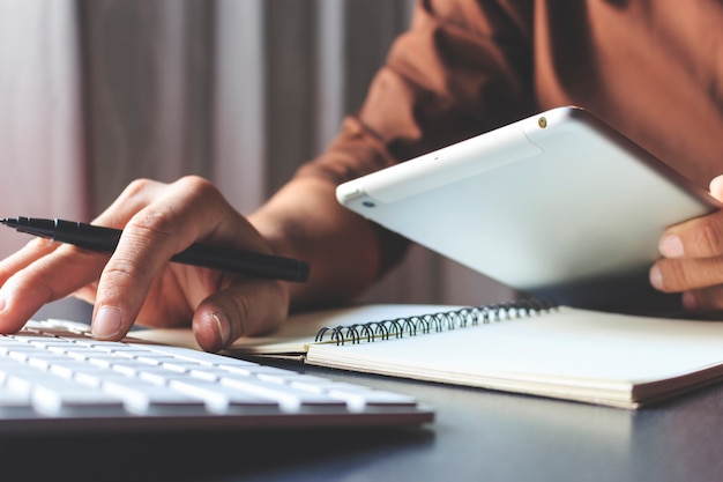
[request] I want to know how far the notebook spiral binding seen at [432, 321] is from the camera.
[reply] 63.3cm
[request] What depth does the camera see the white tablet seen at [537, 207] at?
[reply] 62.5cm
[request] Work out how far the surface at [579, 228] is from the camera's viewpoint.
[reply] 64.5cm
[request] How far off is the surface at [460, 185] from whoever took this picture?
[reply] 60.7cm
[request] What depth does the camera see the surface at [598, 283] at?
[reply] 72.1cm
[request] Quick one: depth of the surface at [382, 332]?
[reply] 59.8cm
